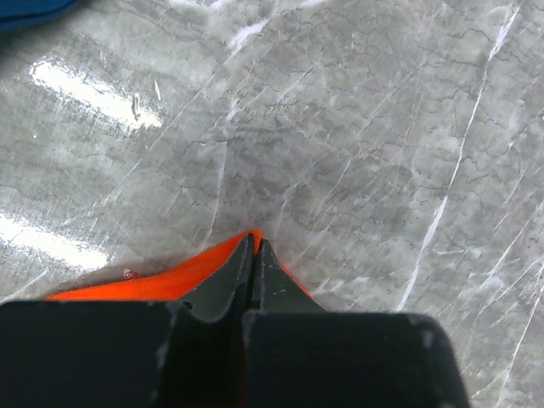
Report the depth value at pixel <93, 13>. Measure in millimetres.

129

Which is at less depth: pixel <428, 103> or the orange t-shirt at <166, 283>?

orange t-shirt at <166, 283>

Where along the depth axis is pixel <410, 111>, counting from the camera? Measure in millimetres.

174

